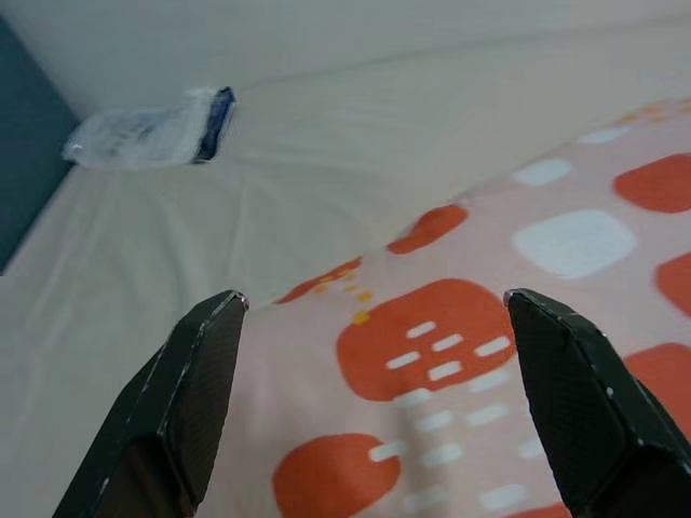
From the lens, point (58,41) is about seventy-nine centimetres away.
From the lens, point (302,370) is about twenty-four centimetres away.
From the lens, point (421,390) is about twenty-one centimetres away.
